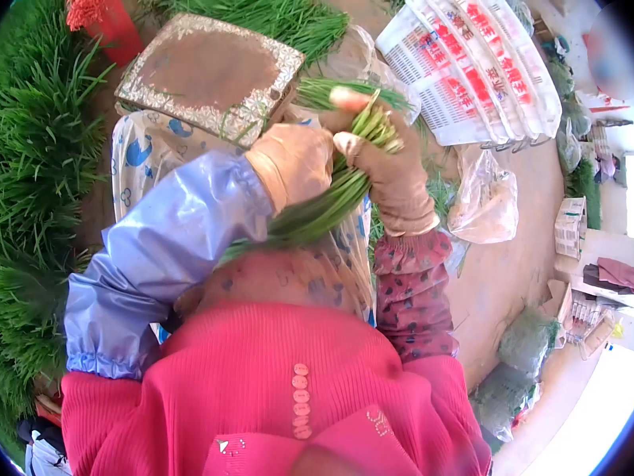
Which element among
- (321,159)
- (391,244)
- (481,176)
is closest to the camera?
(321,159)

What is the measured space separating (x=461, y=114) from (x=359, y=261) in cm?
77.4

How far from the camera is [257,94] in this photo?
1.617 ft

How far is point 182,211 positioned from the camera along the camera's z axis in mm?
182

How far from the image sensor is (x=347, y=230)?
1.327 feet

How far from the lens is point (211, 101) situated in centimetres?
46.4

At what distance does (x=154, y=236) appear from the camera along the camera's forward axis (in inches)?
6.63

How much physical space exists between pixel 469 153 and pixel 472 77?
44.3cm

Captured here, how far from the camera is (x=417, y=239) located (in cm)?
25.2

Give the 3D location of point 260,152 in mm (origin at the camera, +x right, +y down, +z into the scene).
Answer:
(-52, -79, 212)

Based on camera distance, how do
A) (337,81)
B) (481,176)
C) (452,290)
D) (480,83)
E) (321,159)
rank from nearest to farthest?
(321,159) → (480,83) → (337,81) → (481,176) → (452,290)

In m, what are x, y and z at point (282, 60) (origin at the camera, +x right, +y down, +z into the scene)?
(-0.083, -0.455, 0.497)

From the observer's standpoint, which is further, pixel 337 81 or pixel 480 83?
pixel 337 81

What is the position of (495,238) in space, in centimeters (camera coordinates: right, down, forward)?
(91.0, 0.7, 99.5)

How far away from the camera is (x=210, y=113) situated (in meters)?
0.466

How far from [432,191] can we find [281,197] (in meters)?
0.909

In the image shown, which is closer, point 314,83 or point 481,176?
point 314,83

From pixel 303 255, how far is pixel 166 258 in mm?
209

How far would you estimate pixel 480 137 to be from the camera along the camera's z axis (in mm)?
715

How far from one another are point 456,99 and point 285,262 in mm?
876

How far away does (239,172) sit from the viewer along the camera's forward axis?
0.192 m

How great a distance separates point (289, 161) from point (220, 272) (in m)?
0.164
